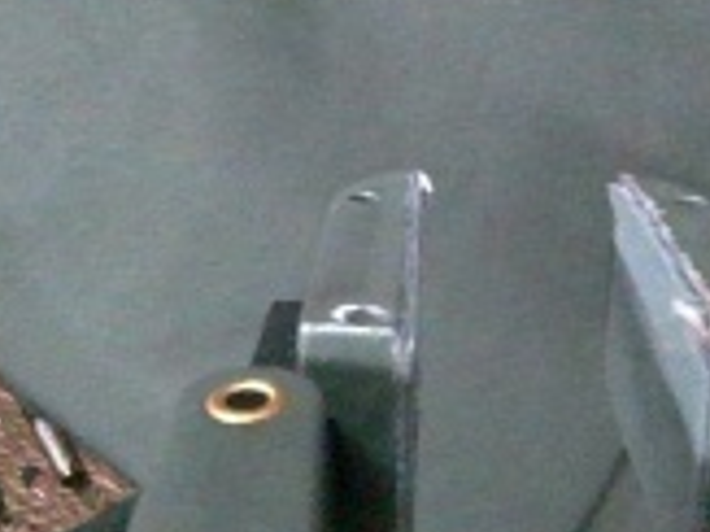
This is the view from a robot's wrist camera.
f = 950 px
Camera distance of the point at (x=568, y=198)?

~0.17 metres

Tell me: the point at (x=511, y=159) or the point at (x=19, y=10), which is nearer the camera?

the point at (x=511, y=159)

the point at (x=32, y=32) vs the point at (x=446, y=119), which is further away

the point at (x=32, y=32)

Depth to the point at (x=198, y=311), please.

~0.19 metres

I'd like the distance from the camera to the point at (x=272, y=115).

~0.19 metres

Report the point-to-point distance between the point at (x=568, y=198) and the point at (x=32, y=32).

~0.12 metres

